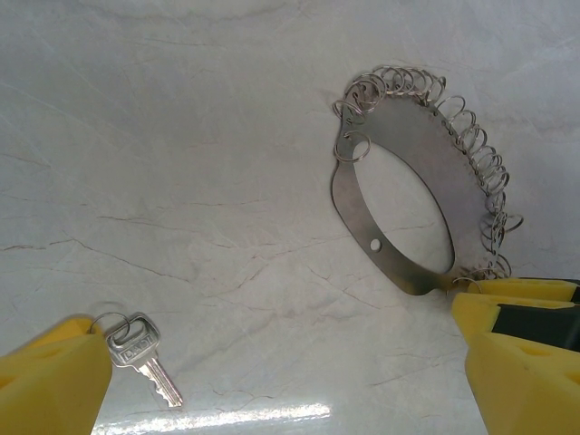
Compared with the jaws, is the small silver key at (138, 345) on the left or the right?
left
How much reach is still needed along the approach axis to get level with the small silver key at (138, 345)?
about 6.4 centimetres
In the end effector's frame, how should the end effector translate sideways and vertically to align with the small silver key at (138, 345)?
7.5 centimetres left / 6.3 centimetres down
